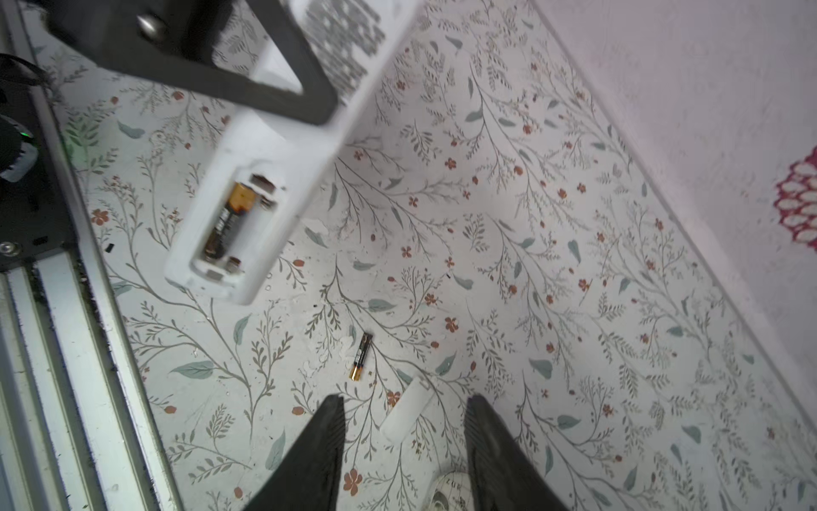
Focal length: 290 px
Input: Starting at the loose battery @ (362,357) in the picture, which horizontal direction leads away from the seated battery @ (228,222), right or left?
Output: right
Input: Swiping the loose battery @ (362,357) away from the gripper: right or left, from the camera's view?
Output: left
